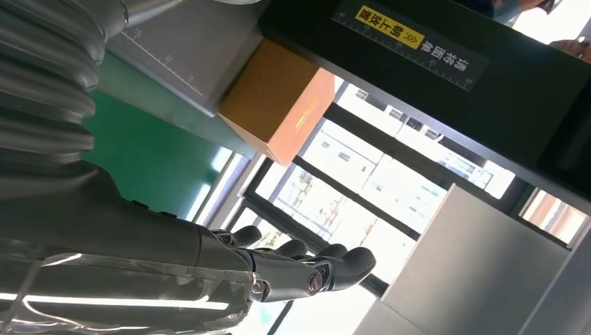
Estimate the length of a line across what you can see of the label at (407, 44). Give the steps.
Physical size ≈ 4.7 cm
Edges: (402, 56), (418, 24)
Size in pixels = sqrt((418 - 402)^2 + (56 - 24)^2) = 36 px
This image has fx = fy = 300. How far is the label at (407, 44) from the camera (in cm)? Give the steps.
Distance from the camera = focal length * physical size / size in pixels = 300 * 4.7 / 36 = 39.2 cm
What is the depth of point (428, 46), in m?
0.387
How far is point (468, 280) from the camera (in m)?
2.544
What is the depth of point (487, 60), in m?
0.372
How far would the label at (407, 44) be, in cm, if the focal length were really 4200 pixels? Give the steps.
Distance from the camera = focal length * physical size / size in pixels = 4200 * 4.7 / 36 = 548.3 cm
